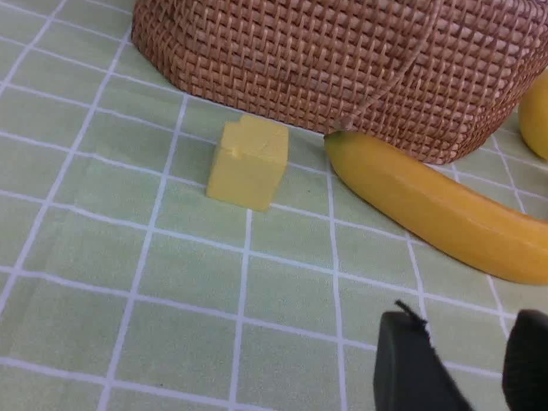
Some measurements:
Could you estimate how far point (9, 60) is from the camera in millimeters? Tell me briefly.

I'd estimate 301 millimeters.

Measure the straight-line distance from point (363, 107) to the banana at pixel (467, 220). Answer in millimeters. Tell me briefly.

roughly 94 millimeters

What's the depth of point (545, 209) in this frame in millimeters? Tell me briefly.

About 374 millimeters.

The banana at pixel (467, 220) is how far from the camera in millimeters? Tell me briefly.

About 286 millimeters.

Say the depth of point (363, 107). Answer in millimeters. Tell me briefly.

I'd say 331 millimeters.

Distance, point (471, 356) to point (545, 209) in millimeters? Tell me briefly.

Just about 153 millimeters.

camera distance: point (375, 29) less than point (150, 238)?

nope

